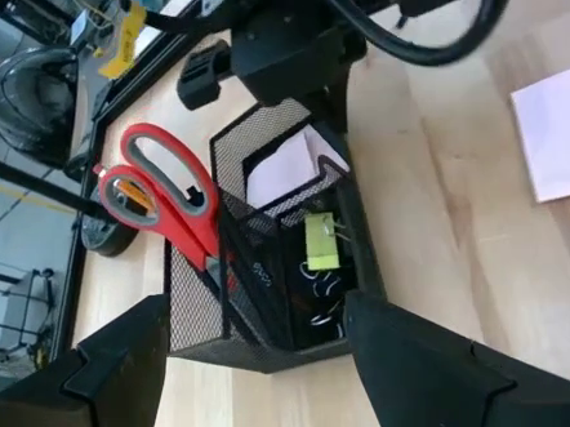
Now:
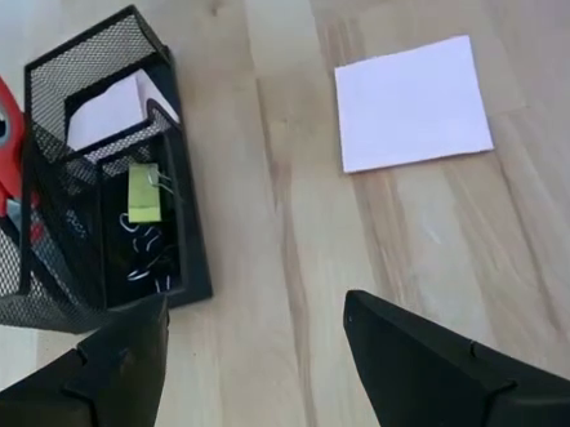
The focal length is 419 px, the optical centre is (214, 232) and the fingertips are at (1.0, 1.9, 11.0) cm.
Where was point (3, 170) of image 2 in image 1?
[203, 234]
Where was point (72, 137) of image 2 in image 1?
[250, 194]
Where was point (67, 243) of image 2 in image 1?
[255, 291]
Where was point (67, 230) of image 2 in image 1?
[255, 280]
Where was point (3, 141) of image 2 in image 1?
[202, 210]
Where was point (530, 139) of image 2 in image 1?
out of view
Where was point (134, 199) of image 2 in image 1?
[312, 248]
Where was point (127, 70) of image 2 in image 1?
[295, 127]
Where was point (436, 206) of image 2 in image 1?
out of view
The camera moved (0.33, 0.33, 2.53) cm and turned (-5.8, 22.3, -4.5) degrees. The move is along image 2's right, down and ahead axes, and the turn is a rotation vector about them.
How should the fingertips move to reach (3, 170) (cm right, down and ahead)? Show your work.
Same point in image 1: (203, 234)
Lens distortion: small
Without the rotation = (203, 234) rotated by (5.8, -22.3, 4.5) degrees = (30, 181)
Shift in x = 30 - 3 = 27 px
Pixels from centre = 30 - 214 = -184 px
Depth = (focal length × move right - pixels from centre × move ahead) / shift = (419 × 0.33 - (-184) × 2.53) / 27 = (138.27 - (-465.52)) / 27 = 603.79 / 27 = 22.4 cm
Right of the camera = (x - centre x) × depth / focal length = (3 - 214) × 22.4 / 419 = -11.3 cm
Down from the camera = (y - centre y) × depth / focal length = (170 - 232) × 22.4 / 419 = -3.3 cm
Offset = (right, down, depth) - fingertips = (-11.3, -3.3, 22.4) - (1.0, 1.9, 11.0) = (-12.3, -5.2, 11.4) cm
Would the fingertips close on that exact spot? no
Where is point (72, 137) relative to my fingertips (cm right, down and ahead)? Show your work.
Same point in image 1: (250, 194)
Lens distortion: small
Without the rotation = (250, 194) rotated by (5.8, -22.3, 4.5) degrees = (87, 144)
Shift in x = 87 - 72 = 15 px
Pixels from centre = 87 - 214 = -127 px
Depth = (focal length × move right - pixels from centre × move ahead) / shift = (419 × 0.33 - (-127) × 2.53) / 15 = (138.27 - (-321.31)) / 15 = 459.58 / 15 = 30.6 cm
Right of the camera = (x - centre x) × depth / focal length = (72 - 214) × 30.6 / 419 = -10.4 cm
Down from the camera = (y - centre y) × depth / focal length = (137 - 232) × 30.6 / 419 = -6.9 cm
Offset = (right, down, depth) - fingertips = (-10.4, -6.9, 30.6) - (1.0, 1.9, 11.0) = (-11.4, -8.8, 19.6) cm
Would the fingertips close on that exact spot? no
